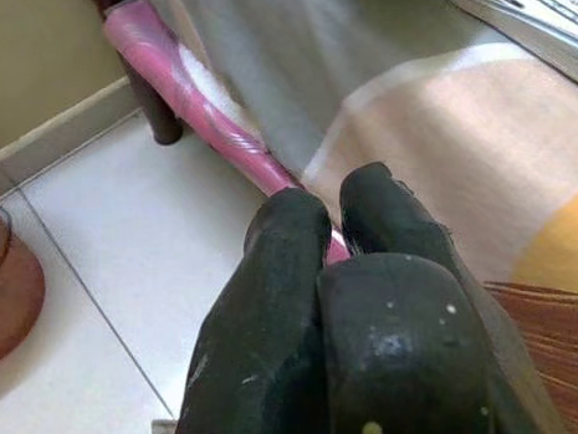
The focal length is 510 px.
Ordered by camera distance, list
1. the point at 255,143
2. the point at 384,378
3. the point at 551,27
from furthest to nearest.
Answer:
the point at 255,143, the point at 551,27, the point at 384,378

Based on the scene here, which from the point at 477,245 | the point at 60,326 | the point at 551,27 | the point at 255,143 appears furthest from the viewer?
the point at 60,326

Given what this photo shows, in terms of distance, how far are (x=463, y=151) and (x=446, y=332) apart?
0.24 metres

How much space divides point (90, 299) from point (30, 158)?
0.27 metres

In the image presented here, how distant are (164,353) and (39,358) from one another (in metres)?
0.19

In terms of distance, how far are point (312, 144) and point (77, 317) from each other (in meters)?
0.55

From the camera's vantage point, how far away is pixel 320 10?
1.054 feet

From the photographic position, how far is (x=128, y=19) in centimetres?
60.2

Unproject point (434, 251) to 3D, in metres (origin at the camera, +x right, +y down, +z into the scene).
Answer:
(0.022, 0.005, 0.075)

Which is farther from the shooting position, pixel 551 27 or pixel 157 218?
pixel 157 218

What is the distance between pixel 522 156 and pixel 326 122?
157 mm

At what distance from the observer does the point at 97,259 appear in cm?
82.7

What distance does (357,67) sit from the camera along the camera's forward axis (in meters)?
0.32

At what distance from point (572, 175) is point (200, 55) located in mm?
389

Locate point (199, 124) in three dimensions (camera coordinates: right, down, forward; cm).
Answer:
(-9.9, -10.3, 56.0)

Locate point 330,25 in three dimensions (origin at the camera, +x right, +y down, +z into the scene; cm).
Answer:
(2.7, -12.5, 32.1)

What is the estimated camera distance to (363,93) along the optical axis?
1.081ft

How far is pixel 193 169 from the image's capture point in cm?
87.6

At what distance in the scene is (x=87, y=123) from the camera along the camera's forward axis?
888 mm

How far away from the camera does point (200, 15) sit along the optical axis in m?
0.45

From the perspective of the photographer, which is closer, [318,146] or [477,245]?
[477,245]

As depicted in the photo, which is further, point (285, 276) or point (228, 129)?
point (228, 129)

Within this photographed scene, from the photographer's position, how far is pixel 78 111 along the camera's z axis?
2.811 ft
